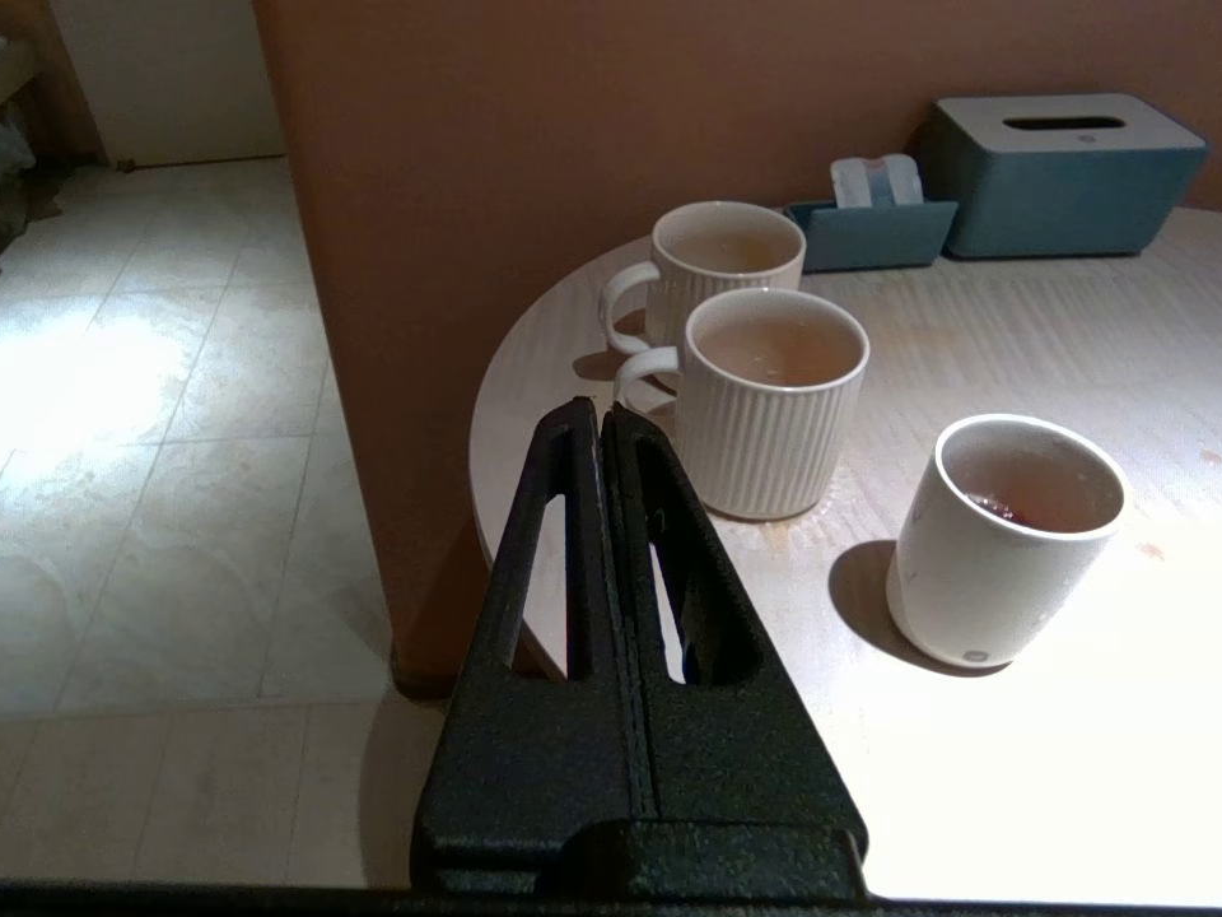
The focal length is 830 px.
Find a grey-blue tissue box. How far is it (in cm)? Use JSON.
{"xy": [1063, 170], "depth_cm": 61.5}
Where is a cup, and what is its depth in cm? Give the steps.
Pixel: (769, 358)
Opposite edges: (695, 309), (832, 473)
Size in pixels = √((832 − 695)² + (473 − 309)²) = 214 px
Physical size ≈ 11.5 cm
Depth = focal length × physical size ÷ size in pixels = 830 × 11.5 ÷ 214 = 44.6 cm
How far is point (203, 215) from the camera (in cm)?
231.0
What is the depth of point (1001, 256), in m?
0.665
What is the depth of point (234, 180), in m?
2.478
